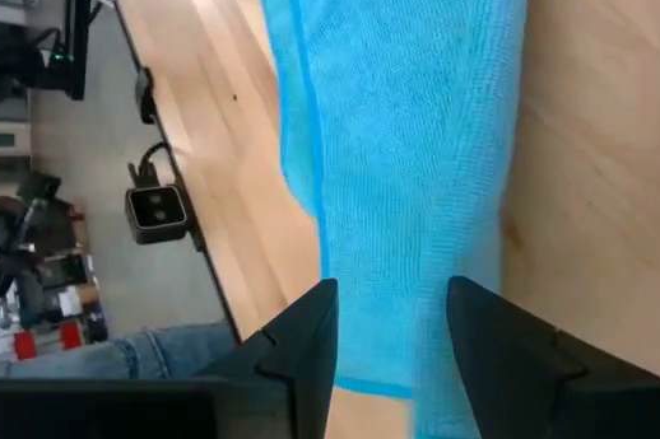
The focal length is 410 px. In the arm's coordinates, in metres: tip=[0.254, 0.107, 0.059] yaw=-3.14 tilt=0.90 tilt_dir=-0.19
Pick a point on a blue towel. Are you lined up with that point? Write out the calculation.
Blue towel: at (399, 61)
Where the gripper would land if it went straight down: (478, 266)
Error right in the picture ≈ -0.058 m
Error up in the picture ≈ 0.072 m
Picture right, in the arm's axes = (cos(yaw), sin(yaw)) = (cos(-3.14), sin(-3.14)) = (-1.000, -0.002)
Picture up, in the arm's axes = (-sin(yaw), cos(yaw)) = (0.002, -1.000)
Move = error right × picture right + error up × picture up = -0.058 × (-1.000, -0.002) + 0.072 × (0.002, -1.000) = (0.058, -0.072) m
New position = tip + move = (0.254, 0.107) + (0.058, -0.072) = (0.312, 0.035) m
Length of the move = √(0.058² + (-0.072)²) = 0.092 m
Lined up (within 0.02 m)? 0.092 ≥ 0.02, so no
